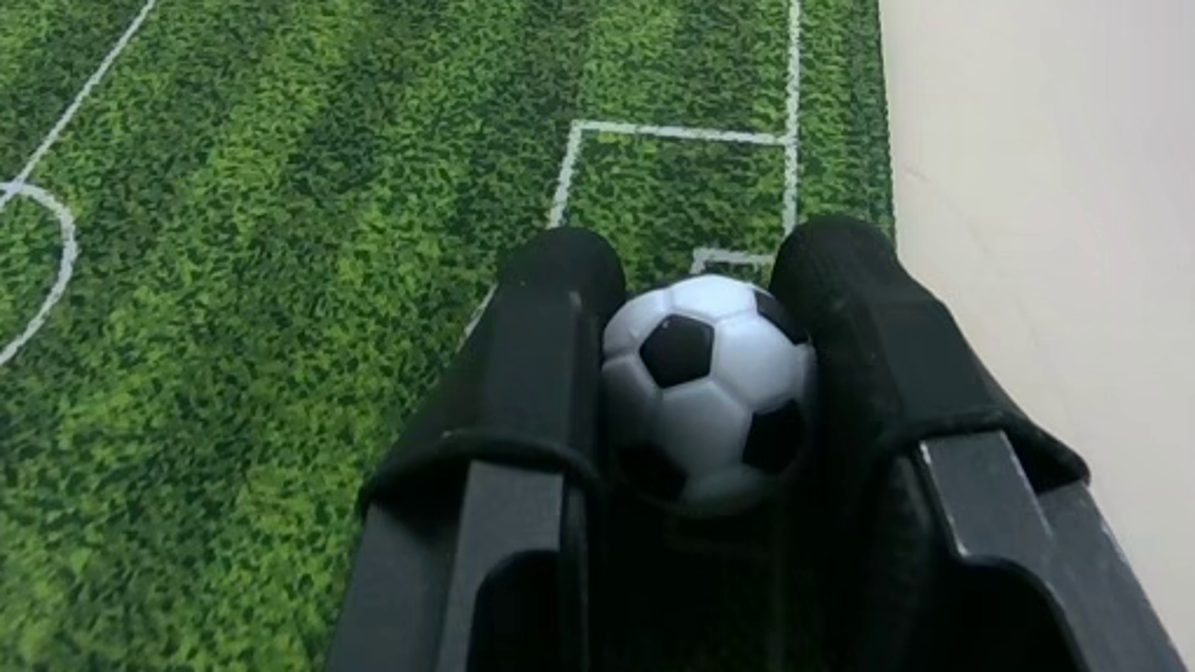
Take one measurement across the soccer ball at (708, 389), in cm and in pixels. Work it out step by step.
Physical size ≈ 2.1 cm
Edges: (708, 277), (708, 516)
Size in the image = 516 − 277 = 239 px
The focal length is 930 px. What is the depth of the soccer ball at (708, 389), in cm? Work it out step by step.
Distance from the camera = focal length × physical size ÷ size in the image = 930 × 2.1 ÷ 239 = 8.2 cm
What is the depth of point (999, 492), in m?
0.06
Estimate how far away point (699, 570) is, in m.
0.08
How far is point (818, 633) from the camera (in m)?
0.08
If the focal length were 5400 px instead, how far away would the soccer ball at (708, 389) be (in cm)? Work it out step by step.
Distance from the camera = focal length × physical size ÷ size in the image = 5400 × 2.1 ÷ 239 = 47.4 cm
